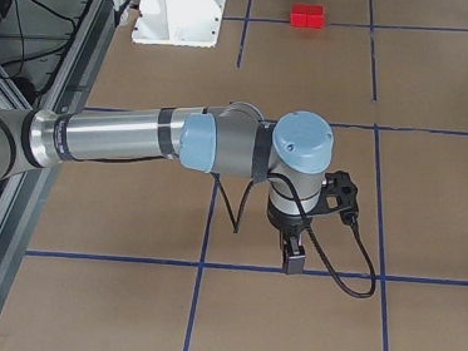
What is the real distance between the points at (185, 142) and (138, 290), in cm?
55.1
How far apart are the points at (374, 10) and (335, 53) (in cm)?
23.8
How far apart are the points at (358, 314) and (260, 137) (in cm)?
56.0
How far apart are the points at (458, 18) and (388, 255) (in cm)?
85.8
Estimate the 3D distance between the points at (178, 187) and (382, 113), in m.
0.571
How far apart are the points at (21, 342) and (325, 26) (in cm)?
112.8
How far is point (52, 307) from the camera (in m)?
0.972
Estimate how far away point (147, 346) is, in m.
0.928
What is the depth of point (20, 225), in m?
1.996
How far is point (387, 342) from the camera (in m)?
0.933
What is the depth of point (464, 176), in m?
1.154
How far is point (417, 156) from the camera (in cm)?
118.8
